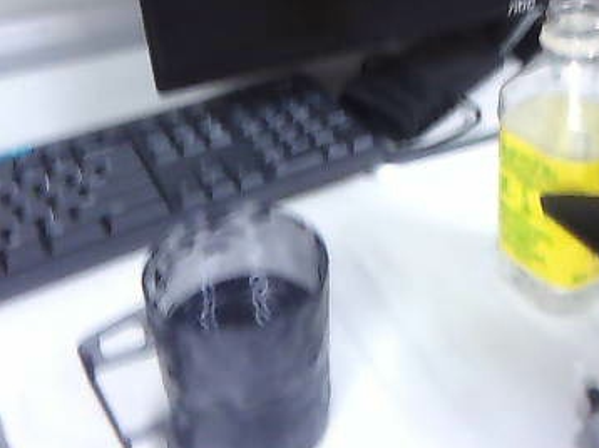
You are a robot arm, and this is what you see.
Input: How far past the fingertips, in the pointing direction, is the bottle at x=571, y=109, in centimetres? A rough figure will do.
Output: 24 cm
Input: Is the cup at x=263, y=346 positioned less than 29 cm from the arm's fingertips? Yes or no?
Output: yes
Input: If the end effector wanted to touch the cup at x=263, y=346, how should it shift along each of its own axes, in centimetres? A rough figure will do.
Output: 3 cm to the left, 14 cm down, 15 cm forward
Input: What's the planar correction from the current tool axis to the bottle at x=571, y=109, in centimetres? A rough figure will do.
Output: 10 cm to the right, 9 cm down
